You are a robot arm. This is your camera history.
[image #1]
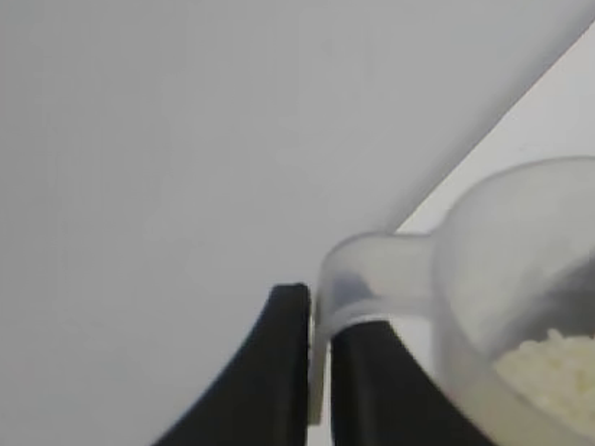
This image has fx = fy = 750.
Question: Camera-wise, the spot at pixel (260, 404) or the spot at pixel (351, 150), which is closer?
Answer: The spot at pixel (260, 404) is the nearer one.

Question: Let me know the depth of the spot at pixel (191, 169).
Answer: 15.1 in from the camera.

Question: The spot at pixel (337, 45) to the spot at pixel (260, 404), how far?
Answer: Straight line: 13.8 in.

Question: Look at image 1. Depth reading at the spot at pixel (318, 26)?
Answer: Approximately 15.9 in.

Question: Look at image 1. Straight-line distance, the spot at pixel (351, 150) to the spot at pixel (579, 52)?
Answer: Best guess: 7.8 in.

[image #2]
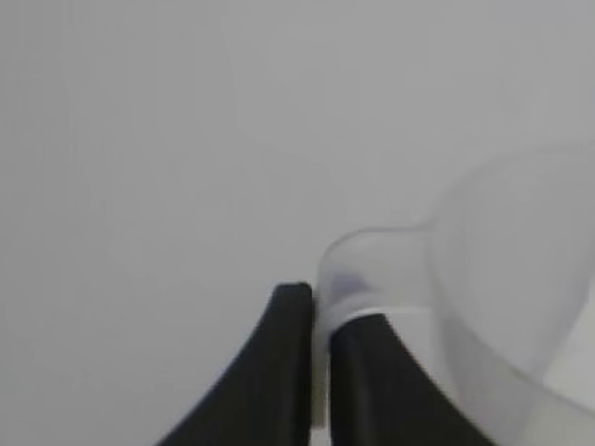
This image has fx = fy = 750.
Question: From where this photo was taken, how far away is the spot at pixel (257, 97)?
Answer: Close to 15.1 in.

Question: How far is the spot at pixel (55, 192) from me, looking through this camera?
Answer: About 14.7 in.

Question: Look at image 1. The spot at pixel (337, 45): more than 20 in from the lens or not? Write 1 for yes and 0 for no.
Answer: 0

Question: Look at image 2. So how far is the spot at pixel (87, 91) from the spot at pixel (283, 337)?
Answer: roughly 12.0 in

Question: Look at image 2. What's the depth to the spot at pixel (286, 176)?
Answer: 15.1 in or so.

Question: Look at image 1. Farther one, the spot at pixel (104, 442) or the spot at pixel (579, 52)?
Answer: That would be the spot at pixel (579, 52).

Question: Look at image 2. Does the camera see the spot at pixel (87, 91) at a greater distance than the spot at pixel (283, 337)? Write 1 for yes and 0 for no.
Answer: 1

